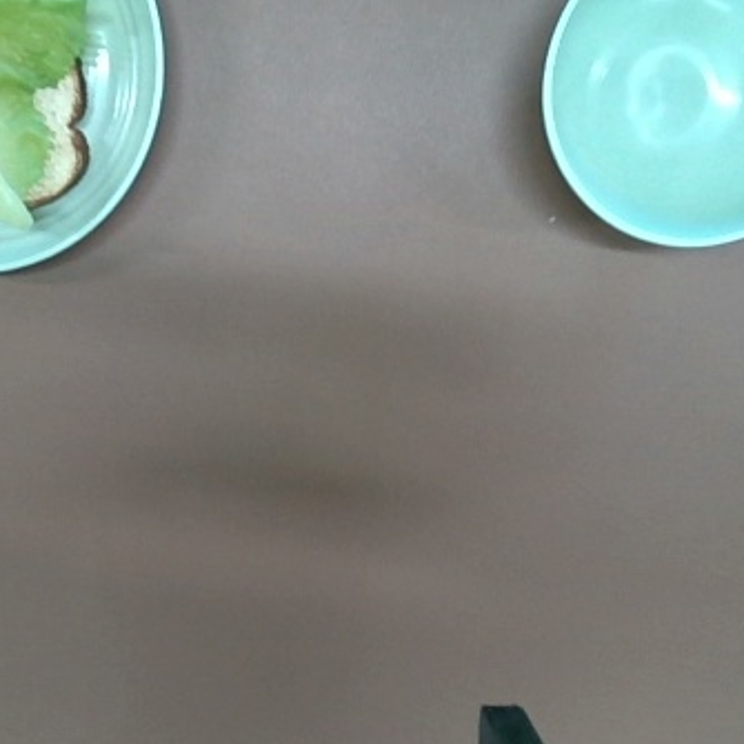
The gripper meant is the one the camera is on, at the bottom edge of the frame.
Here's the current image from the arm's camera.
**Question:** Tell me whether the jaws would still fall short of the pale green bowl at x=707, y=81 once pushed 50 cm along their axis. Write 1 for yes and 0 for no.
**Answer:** 0

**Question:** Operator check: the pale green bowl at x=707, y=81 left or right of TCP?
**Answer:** From what I can see, right.

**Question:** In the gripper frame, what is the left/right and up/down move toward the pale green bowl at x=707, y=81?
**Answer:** You'd move 20.4 cm right and 18.8 cm up.

